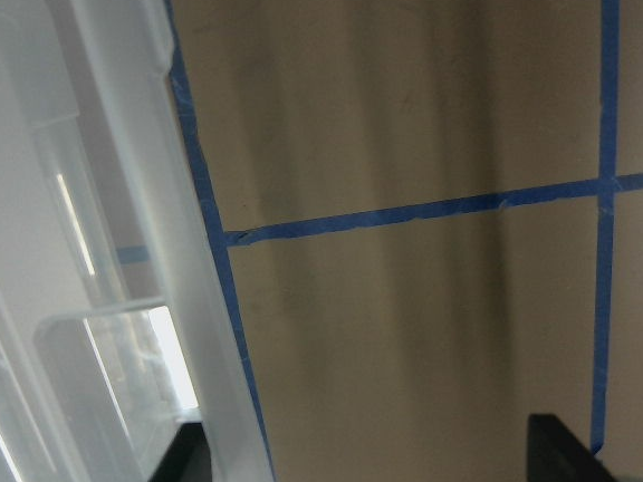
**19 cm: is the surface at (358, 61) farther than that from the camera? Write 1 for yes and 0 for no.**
1

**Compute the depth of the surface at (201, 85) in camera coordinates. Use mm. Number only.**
292

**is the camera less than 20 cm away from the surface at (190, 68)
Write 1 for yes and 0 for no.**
0

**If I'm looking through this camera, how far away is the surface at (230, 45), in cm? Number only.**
28.5

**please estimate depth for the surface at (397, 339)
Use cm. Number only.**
34.3

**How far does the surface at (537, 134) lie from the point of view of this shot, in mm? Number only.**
300

